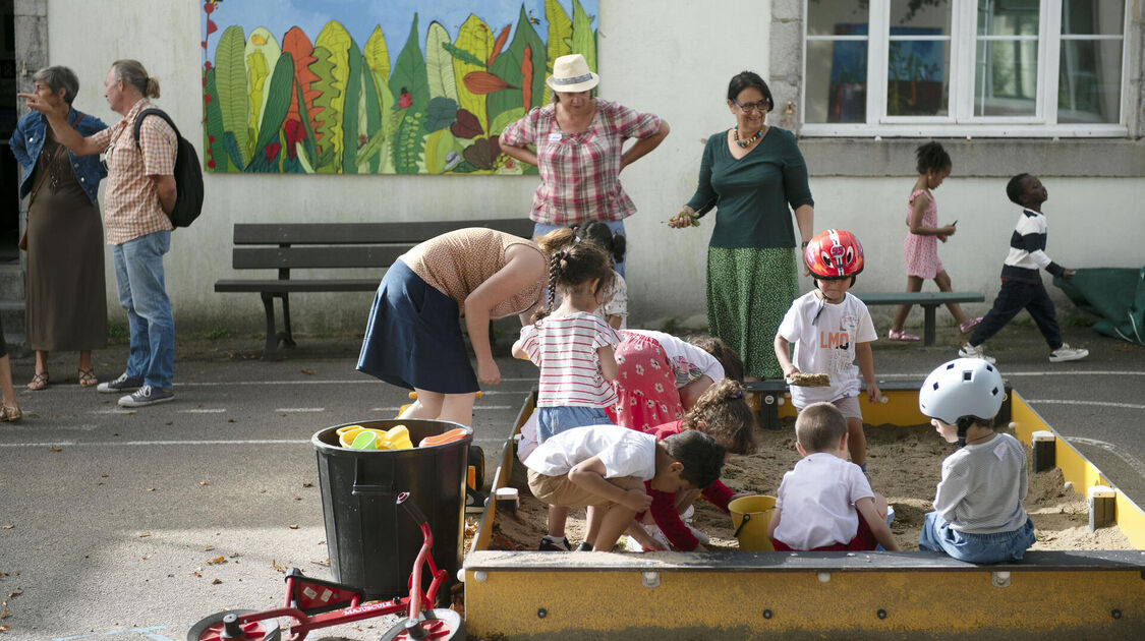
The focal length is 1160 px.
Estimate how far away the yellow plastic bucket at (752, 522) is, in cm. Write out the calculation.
Edge pixels: (752, 495), (752, 551)
Actual span ≈ 21.1 cm
Span in the image = 551 - 495 = 56 px
Distance from the camera = focal length · actual span / span in the image = 1160 · 21.1 / 56 = 437.1 cm
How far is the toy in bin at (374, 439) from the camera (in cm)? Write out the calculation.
Edge pixels: (337, 437), (410, 437)
Actual span ≈ 25.8 cm
Span in the image = 410 - 337 = 73 px
Distance from the camera = focal length · actual span / span in the image = 1160 · 25.8 / 73 = 410.0 cm
